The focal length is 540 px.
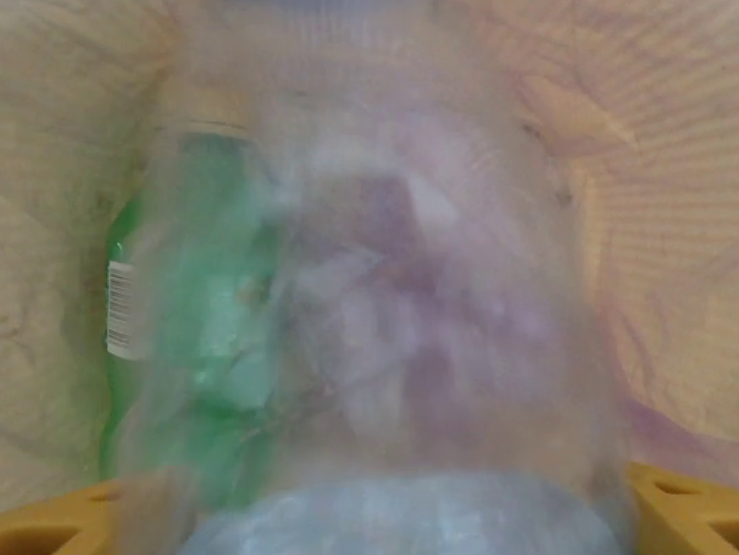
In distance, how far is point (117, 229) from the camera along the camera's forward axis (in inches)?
7.20

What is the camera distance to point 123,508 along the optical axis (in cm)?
7.6

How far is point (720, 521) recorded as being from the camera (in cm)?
6.8

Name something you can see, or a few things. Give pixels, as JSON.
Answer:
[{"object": "blurred clear bottle", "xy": [386, 303]}]

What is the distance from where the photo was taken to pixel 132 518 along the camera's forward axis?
7.6 cm

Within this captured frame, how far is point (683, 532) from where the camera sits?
0.215 feet

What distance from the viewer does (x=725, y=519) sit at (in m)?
0.068

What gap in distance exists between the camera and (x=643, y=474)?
0.270 feet
